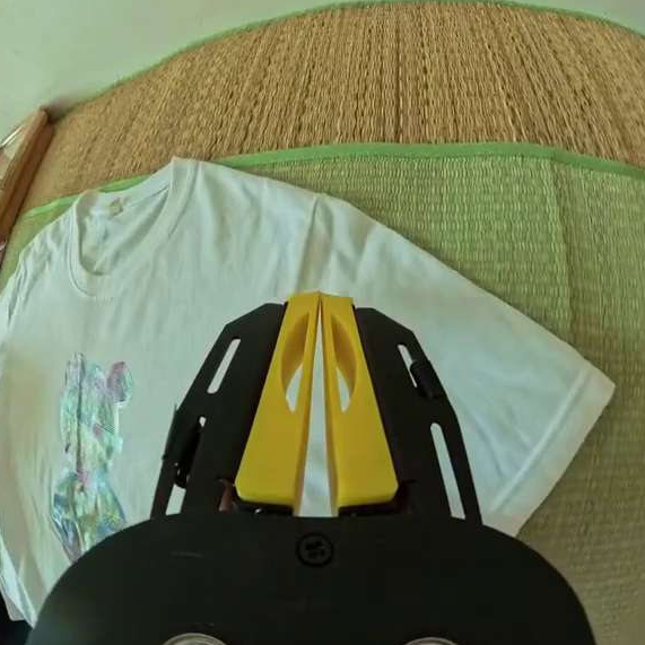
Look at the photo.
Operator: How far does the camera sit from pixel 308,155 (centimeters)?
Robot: 23.7 centimeters
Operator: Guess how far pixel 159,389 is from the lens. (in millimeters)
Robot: 245 millimeters
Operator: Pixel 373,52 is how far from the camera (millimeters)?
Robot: 239 millimeters
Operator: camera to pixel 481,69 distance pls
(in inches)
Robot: 8.0 inches
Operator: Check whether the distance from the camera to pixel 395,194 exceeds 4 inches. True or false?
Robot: True
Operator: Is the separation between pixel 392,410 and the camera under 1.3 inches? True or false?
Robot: False
